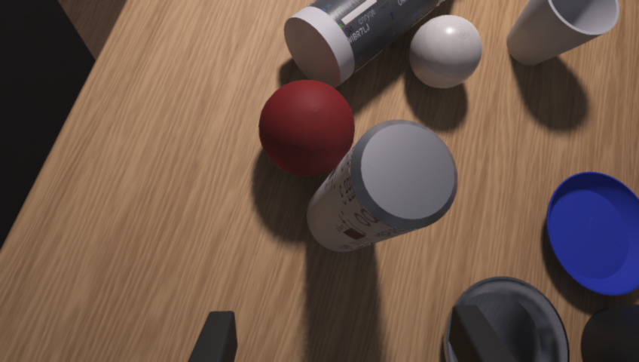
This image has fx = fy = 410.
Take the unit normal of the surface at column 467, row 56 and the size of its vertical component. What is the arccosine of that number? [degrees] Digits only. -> 37
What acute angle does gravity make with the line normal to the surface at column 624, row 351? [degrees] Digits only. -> 86
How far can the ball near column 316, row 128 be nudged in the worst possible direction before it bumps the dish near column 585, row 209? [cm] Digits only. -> 17.1
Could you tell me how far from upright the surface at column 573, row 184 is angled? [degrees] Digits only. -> 47
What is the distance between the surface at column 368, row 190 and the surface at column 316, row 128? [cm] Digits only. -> 8.8
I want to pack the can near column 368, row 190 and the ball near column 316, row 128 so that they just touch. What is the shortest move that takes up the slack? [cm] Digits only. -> 0.5
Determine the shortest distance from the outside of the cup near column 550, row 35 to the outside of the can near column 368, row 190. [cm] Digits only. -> 18.9
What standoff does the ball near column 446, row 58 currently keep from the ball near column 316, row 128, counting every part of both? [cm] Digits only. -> 7.5
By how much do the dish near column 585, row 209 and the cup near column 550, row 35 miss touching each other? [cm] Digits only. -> 10.3
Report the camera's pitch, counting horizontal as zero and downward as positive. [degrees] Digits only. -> 72
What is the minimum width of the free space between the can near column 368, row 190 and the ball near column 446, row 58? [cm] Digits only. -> 10.2
